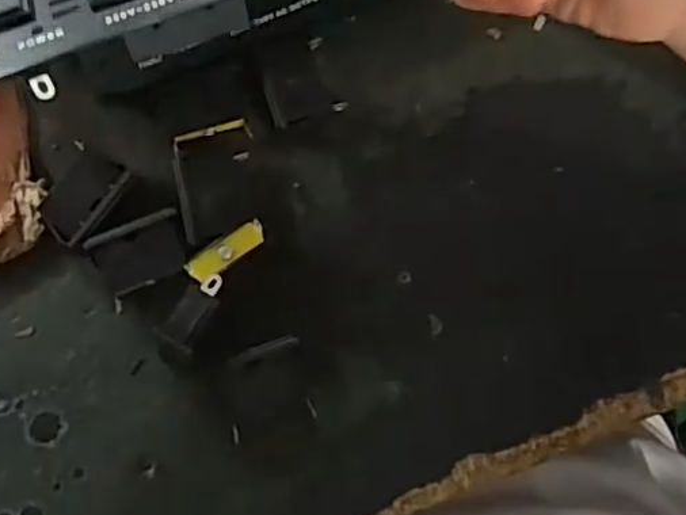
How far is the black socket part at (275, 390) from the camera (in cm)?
26.9
